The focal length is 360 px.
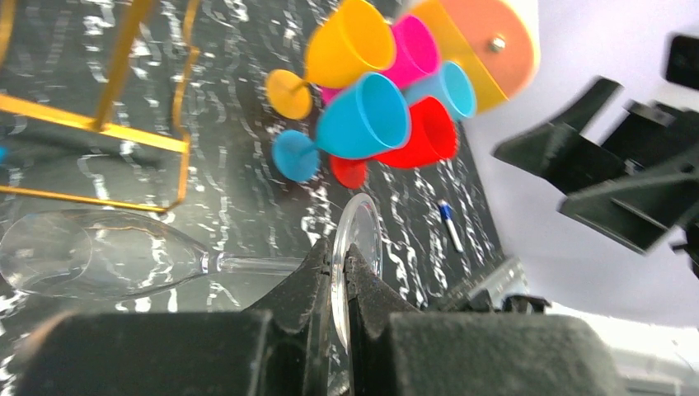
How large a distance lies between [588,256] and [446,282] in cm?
35.9

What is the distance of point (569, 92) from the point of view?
0.736 meters

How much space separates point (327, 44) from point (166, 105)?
0.625 ft

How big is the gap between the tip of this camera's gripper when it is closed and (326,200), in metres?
0.372

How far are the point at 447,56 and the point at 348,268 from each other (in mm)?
546

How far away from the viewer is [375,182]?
1.967ft

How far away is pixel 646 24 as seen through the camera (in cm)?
63.4

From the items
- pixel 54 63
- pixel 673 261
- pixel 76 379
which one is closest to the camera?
pixel 76 379

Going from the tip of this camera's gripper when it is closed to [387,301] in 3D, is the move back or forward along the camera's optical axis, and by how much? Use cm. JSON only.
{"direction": "back", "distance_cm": 6.8}

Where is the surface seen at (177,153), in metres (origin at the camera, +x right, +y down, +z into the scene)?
(-0.182, -0.053, 0.390)

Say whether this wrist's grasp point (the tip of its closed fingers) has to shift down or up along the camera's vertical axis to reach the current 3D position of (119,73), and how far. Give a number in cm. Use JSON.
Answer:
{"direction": "up", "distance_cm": 10.0}

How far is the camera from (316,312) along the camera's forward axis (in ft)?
0.246

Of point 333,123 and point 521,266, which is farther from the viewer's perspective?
point 521,266

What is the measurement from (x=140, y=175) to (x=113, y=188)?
2.8cm

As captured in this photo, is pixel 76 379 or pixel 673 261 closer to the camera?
pixel 76 379

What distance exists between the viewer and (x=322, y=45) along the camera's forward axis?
393 mm

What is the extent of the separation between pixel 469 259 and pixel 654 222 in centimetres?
50.8

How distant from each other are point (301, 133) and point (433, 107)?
0.186 metres

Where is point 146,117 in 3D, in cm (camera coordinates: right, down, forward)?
(-20.9, -8.9, 37.6)

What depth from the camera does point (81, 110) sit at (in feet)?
1.108

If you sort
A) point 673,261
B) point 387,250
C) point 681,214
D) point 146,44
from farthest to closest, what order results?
point 673,261
point 387,250
point 146,44
point 681,214

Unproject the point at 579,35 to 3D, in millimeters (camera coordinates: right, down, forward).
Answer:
(473, -331, 704)

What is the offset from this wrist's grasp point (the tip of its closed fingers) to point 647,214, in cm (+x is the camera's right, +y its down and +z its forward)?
(22.0, -0.8, 10.2)

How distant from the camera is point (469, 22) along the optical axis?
51.6 centimetres

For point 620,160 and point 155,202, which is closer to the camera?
point 620,160

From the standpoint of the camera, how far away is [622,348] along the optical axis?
50.0 centimetres

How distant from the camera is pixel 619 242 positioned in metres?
0.261
